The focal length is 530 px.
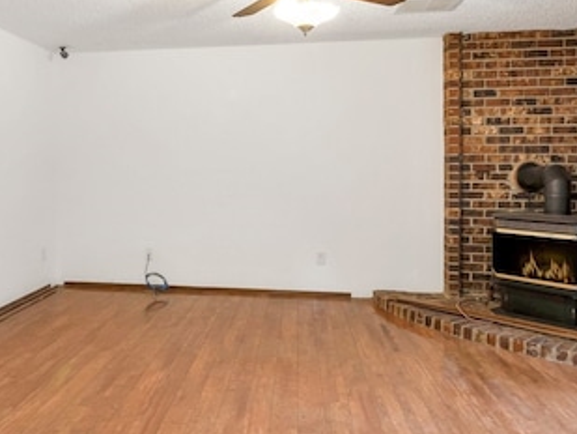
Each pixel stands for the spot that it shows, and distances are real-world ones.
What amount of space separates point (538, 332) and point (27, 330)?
3560 millimetres

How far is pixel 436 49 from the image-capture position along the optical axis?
15.5ft

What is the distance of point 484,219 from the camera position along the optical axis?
481 cm

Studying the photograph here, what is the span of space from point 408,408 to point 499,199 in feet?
8.30

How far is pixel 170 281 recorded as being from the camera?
5.01 metres

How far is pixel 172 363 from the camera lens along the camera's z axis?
3225 millimetres

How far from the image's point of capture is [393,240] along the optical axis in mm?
4902

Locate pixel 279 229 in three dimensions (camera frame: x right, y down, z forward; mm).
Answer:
(-120, 100, 4946)

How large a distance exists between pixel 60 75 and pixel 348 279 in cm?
336

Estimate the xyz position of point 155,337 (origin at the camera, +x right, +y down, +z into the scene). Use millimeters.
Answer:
(-952, 842, 3681)

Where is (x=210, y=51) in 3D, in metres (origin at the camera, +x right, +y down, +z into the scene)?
(-0.75, -1.56, 4.80)

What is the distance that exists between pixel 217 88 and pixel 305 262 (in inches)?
71.0

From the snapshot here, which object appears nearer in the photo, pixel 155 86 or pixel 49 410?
pixel 49 410

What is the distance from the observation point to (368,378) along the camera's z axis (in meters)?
3.19

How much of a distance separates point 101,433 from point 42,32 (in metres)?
3.21

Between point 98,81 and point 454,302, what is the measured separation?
3.73 m

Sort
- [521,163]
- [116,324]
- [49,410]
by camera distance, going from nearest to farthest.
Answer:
[49,410]
[116,324]
[521,163]

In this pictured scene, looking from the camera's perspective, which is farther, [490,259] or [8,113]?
[490,259]

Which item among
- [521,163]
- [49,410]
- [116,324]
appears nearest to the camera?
[49,410]

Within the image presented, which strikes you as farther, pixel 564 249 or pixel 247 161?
pixel 247 161

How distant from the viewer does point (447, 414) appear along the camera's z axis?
2.80m

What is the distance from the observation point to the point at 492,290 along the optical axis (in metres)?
4.82

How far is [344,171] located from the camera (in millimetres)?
4861
